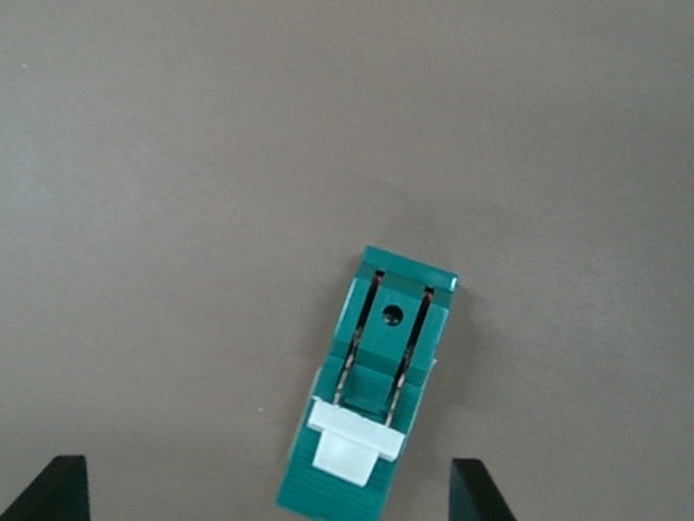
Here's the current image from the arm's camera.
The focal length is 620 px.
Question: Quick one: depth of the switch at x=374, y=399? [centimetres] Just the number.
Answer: 25.4

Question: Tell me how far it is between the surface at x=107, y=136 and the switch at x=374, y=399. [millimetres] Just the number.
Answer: 199

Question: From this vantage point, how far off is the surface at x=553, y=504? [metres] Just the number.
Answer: 0.281

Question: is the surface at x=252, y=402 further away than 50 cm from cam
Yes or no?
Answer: No.

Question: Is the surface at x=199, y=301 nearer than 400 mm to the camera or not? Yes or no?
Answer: Yes.

